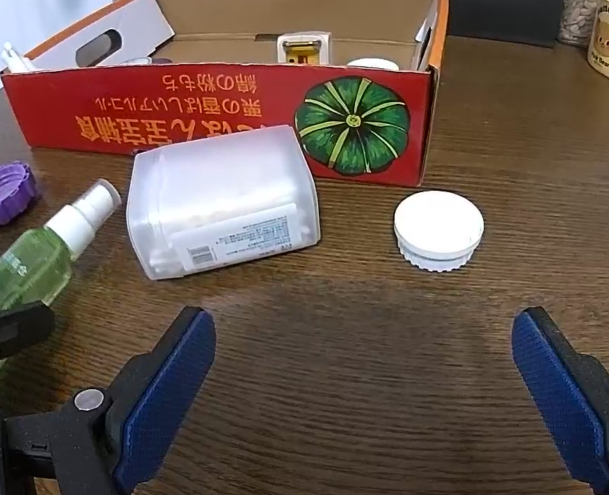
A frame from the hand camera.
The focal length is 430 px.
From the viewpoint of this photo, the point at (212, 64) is 0.20 meters away.
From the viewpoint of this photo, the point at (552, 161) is 0.23 meters away.
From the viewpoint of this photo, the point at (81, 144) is 0.28 meters away.
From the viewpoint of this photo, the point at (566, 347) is 0.08 meters away.
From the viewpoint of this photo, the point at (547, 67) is 0.33 meters away.
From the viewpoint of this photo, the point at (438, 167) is 0.24 meters away.
